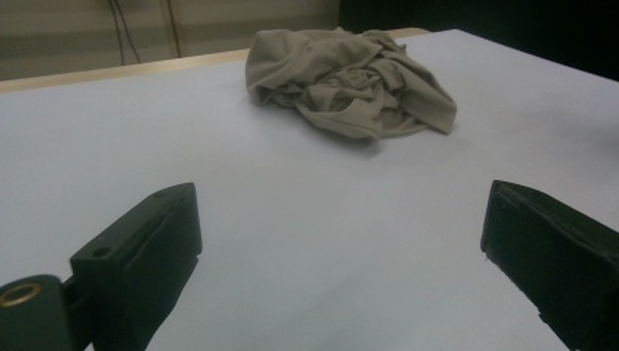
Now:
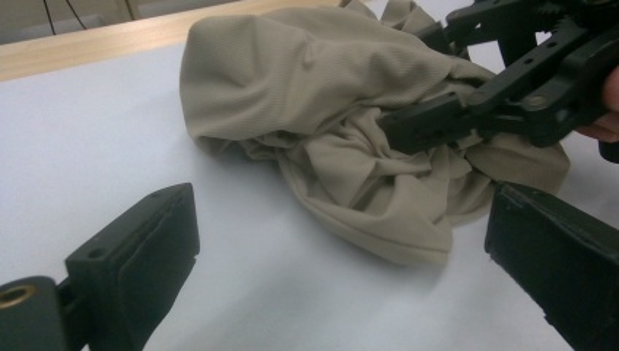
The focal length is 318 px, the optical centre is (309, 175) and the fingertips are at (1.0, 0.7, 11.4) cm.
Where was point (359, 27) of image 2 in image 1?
[338, 36]
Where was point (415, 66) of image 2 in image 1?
[362, 48]
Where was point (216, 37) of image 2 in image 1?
[268, 38]
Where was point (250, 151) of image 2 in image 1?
[280, 99]
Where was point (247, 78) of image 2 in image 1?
[281, 56]
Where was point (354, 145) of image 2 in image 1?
[332, 86]
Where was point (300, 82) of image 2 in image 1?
[305, 56]
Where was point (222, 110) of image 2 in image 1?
[267, 72]
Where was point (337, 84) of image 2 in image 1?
[324, 55]
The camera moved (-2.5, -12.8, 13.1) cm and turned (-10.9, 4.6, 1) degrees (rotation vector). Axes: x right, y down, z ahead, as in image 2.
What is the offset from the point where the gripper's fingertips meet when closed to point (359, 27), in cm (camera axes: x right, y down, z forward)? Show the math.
Match in image 1: (338, 36)
Lens distortion: small
With the camera's turn undone = (338, 36) rotated by (10.9, -4.6, -1) degrees = (311, -43)
Parallax in y = -43 − 27 = -70 px
Pixels from centre = -43 − 175 = -218 px
Depth = (focal length × move down − pixels from centre × move ahead) ÷ parallax = (318 × (-12.8) − (-218) × 13.1) ÷ (-70) = (-4070.4 − (-2855.8)) ÷ (-70) = -1214.6 ÷ (-70) = 17.4 cm
Right of the camera = (x − centre x) × depth ÷ focal length = (359 − 309) × 17.4 ÷ 318 = 2.7 cm
Down from the camera = (y − centre y) × depth ÷ focal length = (27 − 175) × 17.4 ÷ 318 = -8.1 cm
Offset = (right, down, depth) − fingertips = (2.7, -8.1, 17.4) − (1.0, 0.7, 11.4) = (1.7, -8.8, 6.0) cm
Is that point where the fingertips would close? no
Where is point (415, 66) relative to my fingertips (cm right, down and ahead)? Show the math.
Match in image 1: (362, 48)
Lens distortion: small
With the camera's turn undone = (362, 48) rotated by (10.9, -4.6, -1) degrees = (337, -28)
Parallax in y = -28 − 66 = -94 px
Pixels from centre = -28 − 175 = -203 px
Depth = (focal length × move down − pixels from centre × move ahead) ÷ parallax = (318 × (-12.8) − (-203) × 13.1) ÷ (-94) = (-4070.4 − (-2659.3)) ÷ (-94) = -1411.1 ÷ (-94) = 15.0 cm
Right of the camera = (x − centre x) × depth ÷ focal length = (415 − 309) × 15.0 ÷ 318 = 5.0 cm
Down from the camera = (y − centre y) × depth ÷ focal length = (66 − 175) × 15.0 ÷ 318 = -5.1 cm
Offset = (right, down, depth) − fingertips = (5.0, -5.1, 15.0) − (1.0, 0.7, 11.4) = (4.0, -5.8, 3.6) cm
Is that point where the fingertips would close? no
